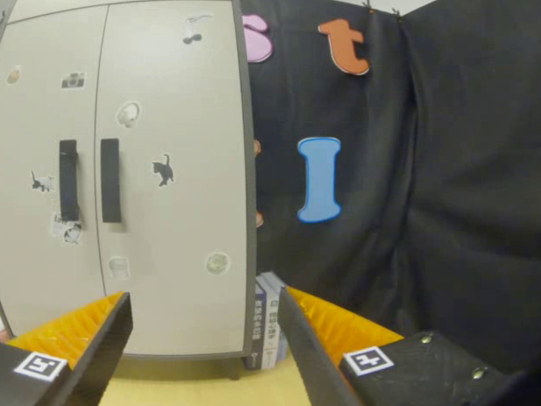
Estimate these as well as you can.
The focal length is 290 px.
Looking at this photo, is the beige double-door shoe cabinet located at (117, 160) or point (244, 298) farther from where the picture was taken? point (244, 298)
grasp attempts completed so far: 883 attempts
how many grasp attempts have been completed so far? 883 attempts have been completed so far.
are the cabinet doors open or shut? both cabinet doors are shut.
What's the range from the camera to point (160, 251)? 0.509 m
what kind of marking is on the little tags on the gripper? they have blocky black and white square patterns on them.
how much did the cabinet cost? can't tell from a photo
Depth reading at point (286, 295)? 0.146 m
